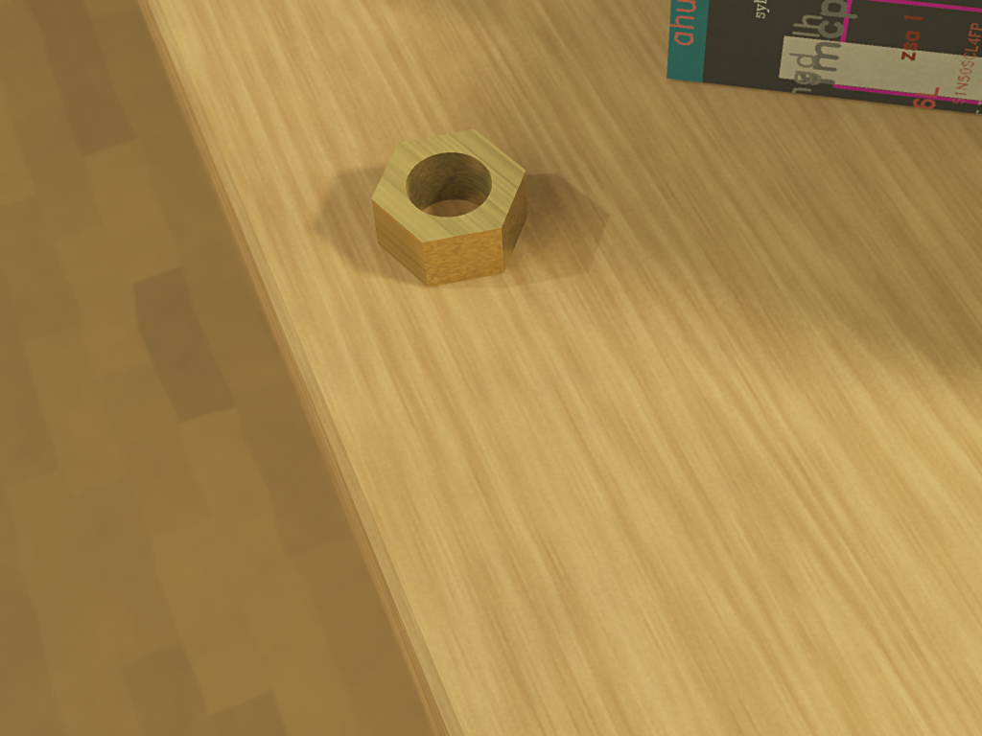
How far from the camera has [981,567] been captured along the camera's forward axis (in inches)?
11.32

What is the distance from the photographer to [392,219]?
321 millimetres

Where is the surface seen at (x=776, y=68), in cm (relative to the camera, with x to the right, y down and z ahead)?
(5.8, -6.0, 34.7)

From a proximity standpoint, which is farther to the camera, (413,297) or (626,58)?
(626,58)

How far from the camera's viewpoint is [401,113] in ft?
1.162

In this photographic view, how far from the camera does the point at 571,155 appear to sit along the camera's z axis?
34.5 cm

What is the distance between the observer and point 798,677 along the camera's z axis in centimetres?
27.7

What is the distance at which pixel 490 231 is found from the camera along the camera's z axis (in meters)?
0.317

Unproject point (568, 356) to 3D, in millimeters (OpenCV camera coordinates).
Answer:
(14, -2, 316)

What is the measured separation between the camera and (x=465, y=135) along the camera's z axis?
1.086 feet

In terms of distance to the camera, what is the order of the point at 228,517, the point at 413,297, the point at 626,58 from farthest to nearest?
the point at 228,517 → the point at 626,58 → the point at 413,297

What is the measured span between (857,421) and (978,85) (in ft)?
0.263

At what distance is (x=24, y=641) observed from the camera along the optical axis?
1.088 metres

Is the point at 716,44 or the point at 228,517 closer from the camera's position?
the point at 716,44

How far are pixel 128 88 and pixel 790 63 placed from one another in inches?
43.18

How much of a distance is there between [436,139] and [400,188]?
0.014 m

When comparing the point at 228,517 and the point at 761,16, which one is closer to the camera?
the point at 761,16

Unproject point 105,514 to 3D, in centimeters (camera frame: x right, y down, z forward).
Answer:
(-25.5, 9.7, 114.1)

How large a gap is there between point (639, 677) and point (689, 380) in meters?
0.060

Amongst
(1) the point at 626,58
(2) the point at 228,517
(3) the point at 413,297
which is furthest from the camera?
(2) the point at 228,517

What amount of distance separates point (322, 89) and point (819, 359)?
119 millimetres

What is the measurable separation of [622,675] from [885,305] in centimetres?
9.1

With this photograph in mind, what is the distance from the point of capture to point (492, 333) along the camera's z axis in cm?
32.0
